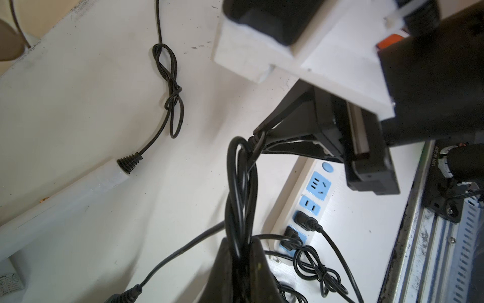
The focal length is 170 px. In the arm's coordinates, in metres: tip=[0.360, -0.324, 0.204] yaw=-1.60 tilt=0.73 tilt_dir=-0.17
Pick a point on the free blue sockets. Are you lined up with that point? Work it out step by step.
Free blue sockets: pixel (318, 185)
Spot straight below the gripper: (241, 246)
Offset right in the image ≈ 0.145 m
Offset up in the image ≈ 0.043 m
Image right, in the arm's axes = (cos(yaw), sin(yaw)) = (cos(-1.60), sin(-1.60)) = (-0.029, -1.000)
Image up, in the arm's axes = (-sin(yaw), cos(yaw)) = (1.000, -0.029)
Move = offset right · image right + offset up · image up = 0.145 · (-0.029, -1.000) + 0.043 · (1.000, -0.029) = (0.039, -0.146) m
Target = tip + move = (0.360, -0.324) + (0.039, -0.146) = (0.399, -0.470) m
Distance to move = √(0.039² + (-0.146)²) = 0.151 m
Lined up (within 0.02 m)? 0.151 ≥ 0.02, so no
